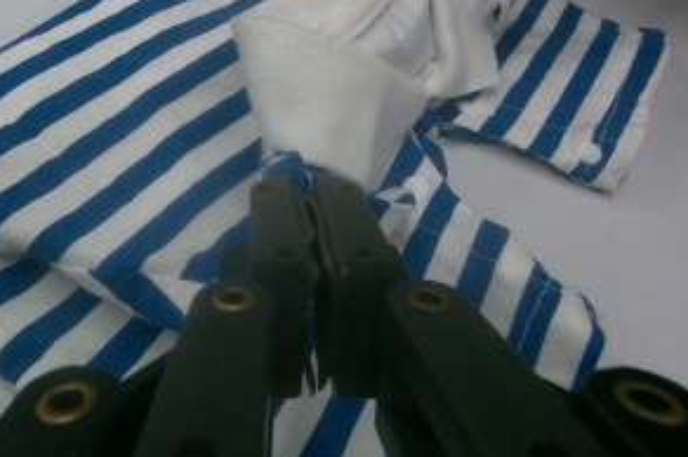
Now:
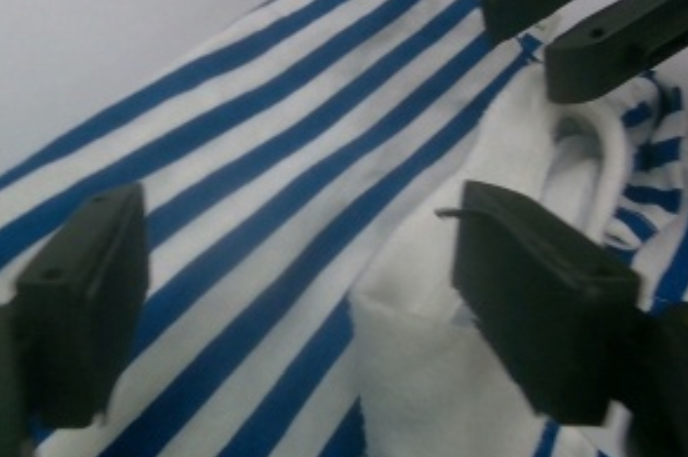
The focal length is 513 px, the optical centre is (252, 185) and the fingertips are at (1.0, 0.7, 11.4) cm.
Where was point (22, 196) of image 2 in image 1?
[12, 57]
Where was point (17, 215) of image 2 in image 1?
[9, 67]
